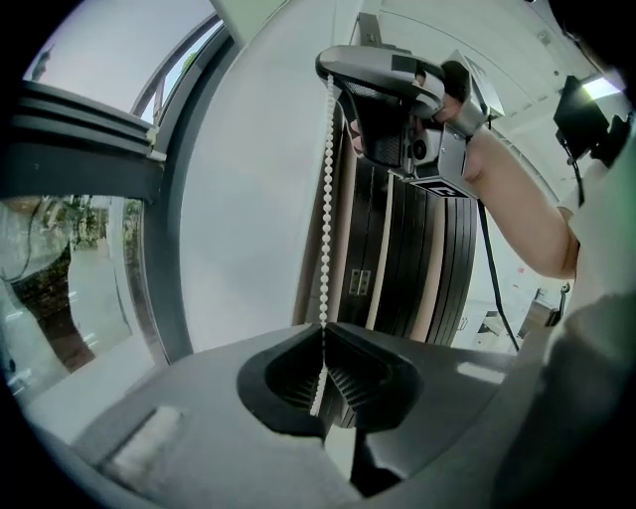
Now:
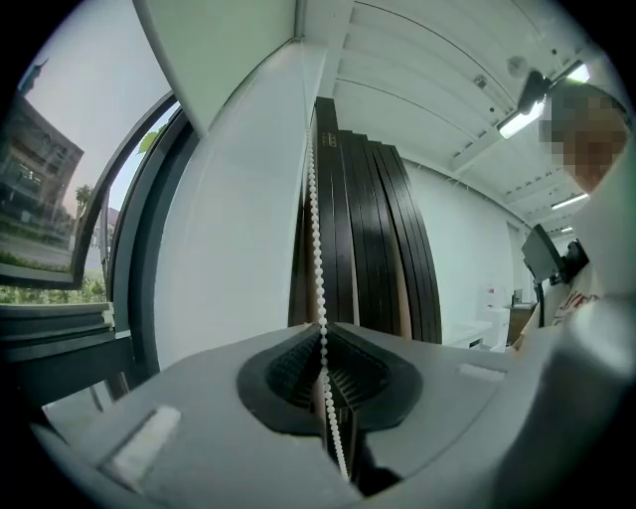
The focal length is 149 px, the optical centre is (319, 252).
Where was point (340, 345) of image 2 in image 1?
on the gripper
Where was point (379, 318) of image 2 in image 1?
[414, 199]
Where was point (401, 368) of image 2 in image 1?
on the gripper
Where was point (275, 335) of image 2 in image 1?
on the gripper
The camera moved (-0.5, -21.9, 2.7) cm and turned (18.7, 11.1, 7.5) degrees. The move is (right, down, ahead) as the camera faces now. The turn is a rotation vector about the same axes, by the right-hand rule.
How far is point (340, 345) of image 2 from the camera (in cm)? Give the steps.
In image 1: it moves with the camera, so can't triangulate
Depth ≈ 8.6 cm
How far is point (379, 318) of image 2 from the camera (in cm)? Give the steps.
In image 1: (414, 199)
Lens distortion: too large to triangulate
Depth ≈ 37.3 cm
